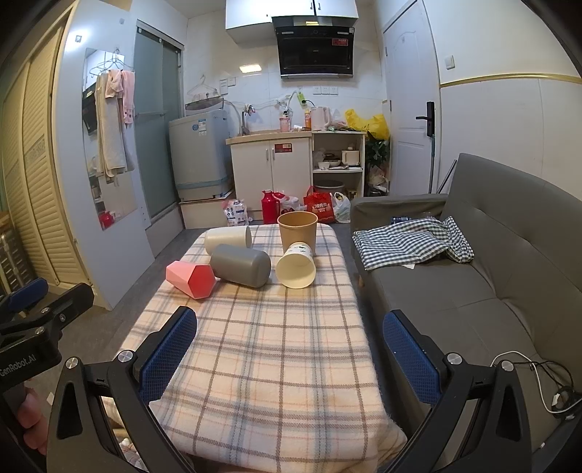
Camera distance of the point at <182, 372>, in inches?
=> Estimated at 9.8 in.
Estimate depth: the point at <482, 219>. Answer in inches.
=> About 27.0 in.
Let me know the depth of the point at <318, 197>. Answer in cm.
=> Estimated at 183.4 cm.
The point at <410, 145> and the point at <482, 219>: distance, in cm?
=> That's roughly 108.7 cm.
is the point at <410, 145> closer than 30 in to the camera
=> nope
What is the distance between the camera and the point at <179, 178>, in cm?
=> About 186.0 cm.
